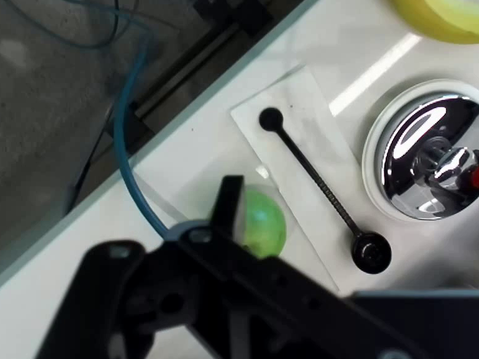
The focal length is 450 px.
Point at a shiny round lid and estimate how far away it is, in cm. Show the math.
Location: (439, 141)
Endpoints: (394, 207), (478, 103)
Size in pixels = sqrt((478 - 394)^2 + (207 - 103)^2) = 134 px
Actual size: about 12.4 cm
Depth = focal length * actual size / size in pixels = 450 * 12.4 / 134 = 41.6 cm
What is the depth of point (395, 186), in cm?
42.6
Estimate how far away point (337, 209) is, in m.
0.431
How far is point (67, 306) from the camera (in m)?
0.091
